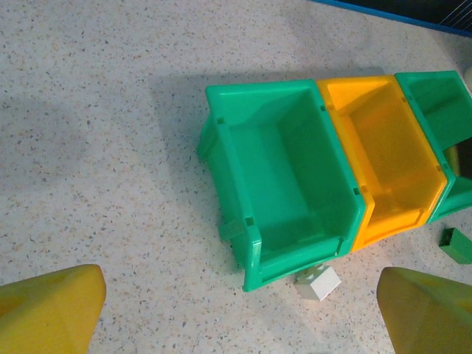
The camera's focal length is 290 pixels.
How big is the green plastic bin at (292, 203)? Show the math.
Actual size ≈ 18.5 cm
Edges: (240, 85), (310, 265)
Size in pixels = √((310 − 240)² + (265 − 85)²) = 193 px
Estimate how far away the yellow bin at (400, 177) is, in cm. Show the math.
Actual size ≈ 18.0 cm
Edges: (370, 77), (401, 230)
Size in pixels = √((401 − 370)² + (230 − 77)²) = 156 px
Distance from the camera = focal length × actual size ÷ size in pixels = 290 × 18.0 ÷ 156 = 33.5 cm
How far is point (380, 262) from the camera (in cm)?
34.4
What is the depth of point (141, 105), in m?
0.314
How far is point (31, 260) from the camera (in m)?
0.237
